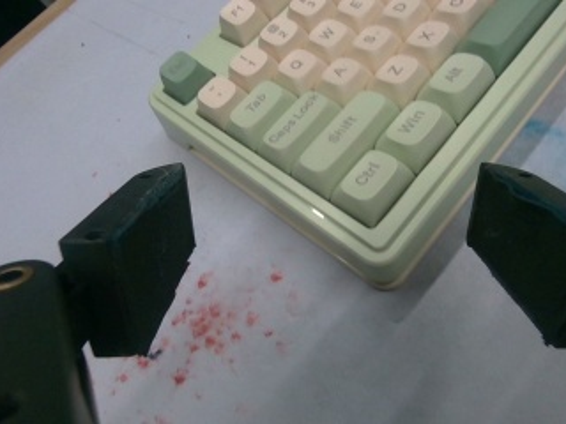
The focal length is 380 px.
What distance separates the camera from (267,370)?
0.131m

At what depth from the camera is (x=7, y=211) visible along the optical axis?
0.232m

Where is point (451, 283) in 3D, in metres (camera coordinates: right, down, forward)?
(0.055, 0.023, 0.121)

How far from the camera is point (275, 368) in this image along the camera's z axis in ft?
0.427

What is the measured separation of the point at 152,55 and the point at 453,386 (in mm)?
254

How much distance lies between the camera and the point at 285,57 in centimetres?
15.5

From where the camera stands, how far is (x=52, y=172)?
0.235m

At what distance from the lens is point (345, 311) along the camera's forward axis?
130 mm

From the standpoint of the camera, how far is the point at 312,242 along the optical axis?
0.484 ft

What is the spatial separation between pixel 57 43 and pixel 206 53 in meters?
0.209

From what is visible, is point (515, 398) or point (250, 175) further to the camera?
point (250, 175)

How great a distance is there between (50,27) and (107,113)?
164 mm

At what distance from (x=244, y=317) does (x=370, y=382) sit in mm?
51

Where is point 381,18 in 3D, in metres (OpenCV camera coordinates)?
(0.039, -0.077, 0.148)

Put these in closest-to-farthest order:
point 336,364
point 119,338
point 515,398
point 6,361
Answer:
point 6,361, point 119,338, point 515,398, point 336,364

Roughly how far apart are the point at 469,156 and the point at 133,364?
0.144 meters

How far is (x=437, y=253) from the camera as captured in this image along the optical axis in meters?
0.127

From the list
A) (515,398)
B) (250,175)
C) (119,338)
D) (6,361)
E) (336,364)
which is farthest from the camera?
(250,175)

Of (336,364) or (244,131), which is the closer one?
(336,364)

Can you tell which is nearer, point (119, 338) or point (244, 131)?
point (119, 338)

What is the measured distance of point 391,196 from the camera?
11.8 centimetres

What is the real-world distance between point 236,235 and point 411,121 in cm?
8.4

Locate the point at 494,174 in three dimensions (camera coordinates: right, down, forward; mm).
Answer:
(50, -9, 88)
